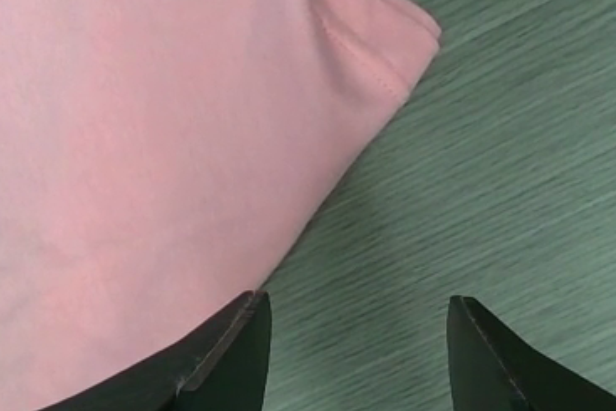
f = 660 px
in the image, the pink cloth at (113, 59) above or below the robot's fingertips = above
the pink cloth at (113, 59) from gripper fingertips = 14 cm
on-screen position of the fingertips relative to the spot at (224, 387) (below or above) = above
